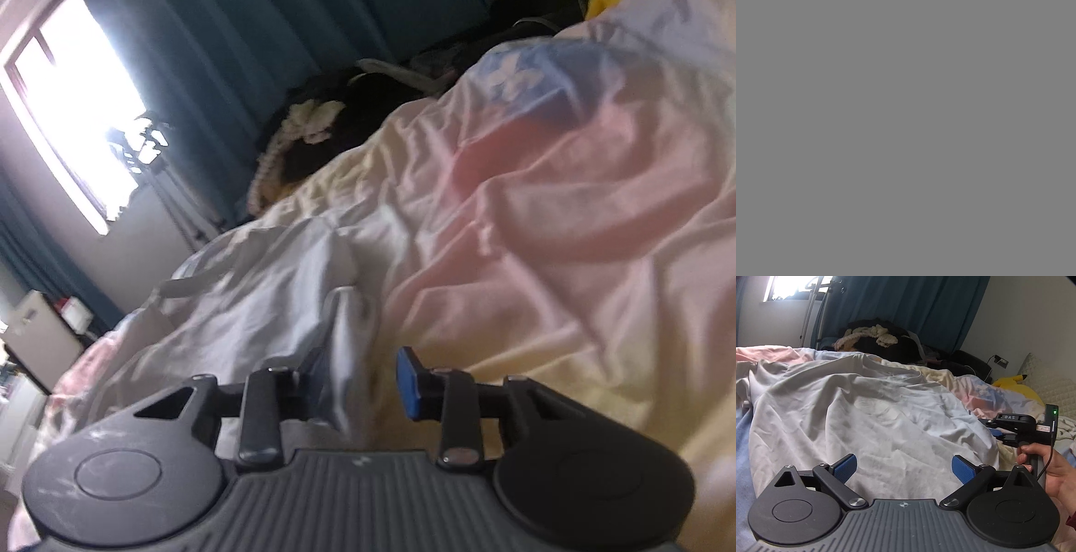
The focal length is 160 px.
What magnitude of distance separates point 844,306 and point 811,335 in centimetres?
41.4

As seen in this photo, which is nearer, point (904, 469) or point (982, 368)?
point (904, 469)

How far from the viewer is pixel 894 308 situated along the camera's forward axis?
129.0cm

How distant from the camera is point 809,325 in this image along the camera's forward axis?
3.103 ft

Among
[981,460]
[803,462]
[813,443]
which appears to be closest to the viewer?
[803,462]

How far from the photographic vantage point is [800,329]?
1064mm

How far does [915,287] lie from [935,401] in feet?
4.899

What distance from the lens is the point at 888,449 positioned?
22.0 centimetres

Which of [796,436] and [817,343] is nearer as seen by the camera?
[796,436]

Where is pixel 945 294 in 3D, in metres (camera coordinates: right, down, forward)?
(0.456, -1.378, 1.321)

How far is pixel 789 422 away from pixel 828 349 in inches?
43.30

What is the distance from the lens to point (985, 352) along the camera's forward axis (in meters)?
1.542

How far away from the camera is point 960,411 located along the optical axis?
1.314 ft

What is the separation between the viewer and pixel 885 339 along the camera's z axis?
1119mm

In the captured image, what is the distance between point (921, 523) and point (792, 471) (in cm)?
8.2

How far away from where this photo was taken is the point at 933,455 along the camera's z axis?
0.229 meters

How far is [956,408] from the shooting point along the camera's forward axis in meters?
0.404

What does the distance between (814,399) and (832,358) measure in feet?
0.794

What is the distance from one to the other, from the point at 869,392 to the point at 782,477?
0.277 meters

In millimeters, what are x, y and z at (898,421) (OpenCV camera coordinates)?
(-11, 4, 283)

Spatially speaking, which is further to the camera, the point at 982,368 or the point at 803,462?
the point at 982,368

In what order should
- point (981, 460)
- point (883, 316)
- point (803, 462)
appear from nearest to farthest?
1. point (803, 462)
2. point (981, 460)
3. point (883, 316)

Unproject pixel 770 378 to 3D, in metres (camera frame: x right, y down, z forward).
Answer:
(-0.255, -0.077, 0.214)
